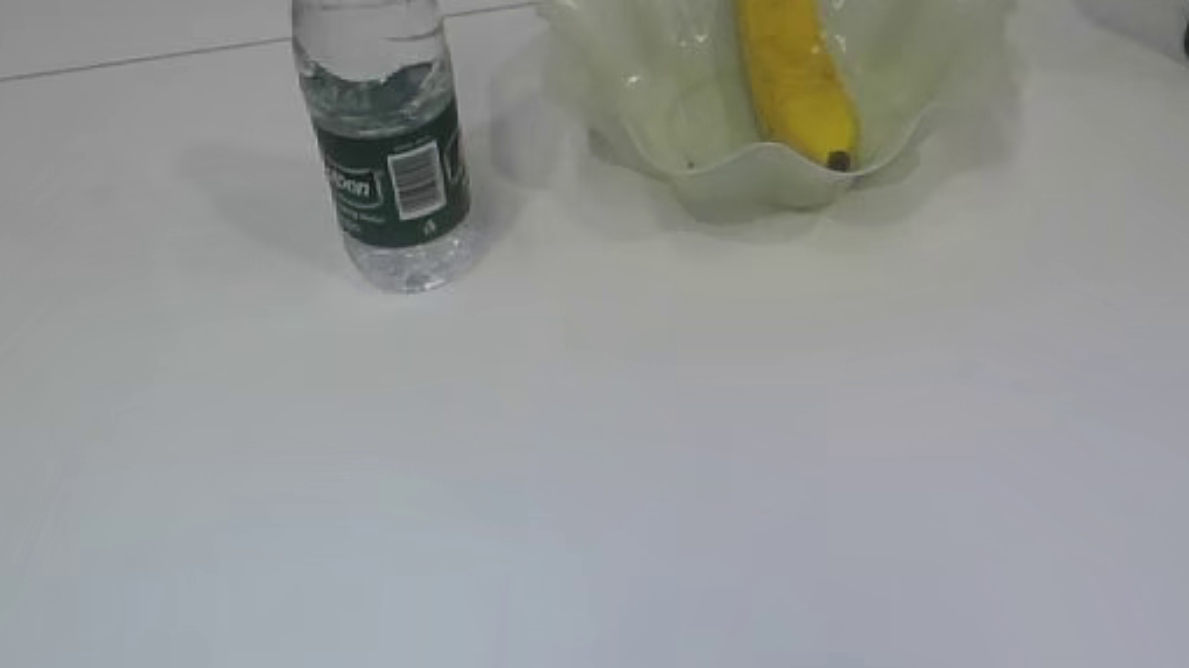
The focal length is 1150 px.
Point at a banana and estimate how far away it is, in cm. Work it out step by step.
Position in the image: (800, 96)
Endpoints: (750, 88), (832, 61)
Span in pixels = √((832 − 750)² + (88 − 61)²) = 86 px
Actual span ≈ 3.9 cm
Distance from the camera = focal length × actual span ÷ span in pixels = 1150 × 3.9 ÷ 86 = 52.2 cm
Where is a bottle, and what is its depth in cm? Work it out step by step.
Position in the image: (370, 36)
Endpoints: (319, 143), (456, 115)
Span in pixels = √((456 − 319)² + (143 − 115)²) = 140 px
Actual span ≈ 5.6 cm
Distance from the camera = focal length × actual span ÷ span in pixels = 1150 × 5.6 ÷ 140 = 46.0 cm
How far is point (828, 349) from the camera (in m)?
0.468
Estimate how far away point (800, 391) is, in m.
0.455
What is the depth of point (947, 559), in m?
0.401
